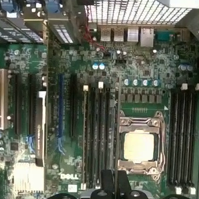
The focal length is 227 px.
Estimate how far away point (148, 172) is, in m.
0.33
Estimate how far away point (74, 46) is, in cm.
32.4
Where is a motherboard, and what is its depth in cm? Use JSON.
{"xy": [28, 140], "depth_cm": 32.2}
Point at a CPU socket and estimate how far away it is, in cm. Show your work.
Pixel: (141, 144)
Edges: (141, 173), (142, 117)
Span in pixels = sqrt((142 - 141)**2 + (173 - 117)**2) = 56 px
Real span ~ 8.2 cm
Distance from the camera = focal length * real span / span in pixels = 227 * 8.2 / 56 = 33.2 cm
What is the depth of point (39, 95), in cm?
26.2
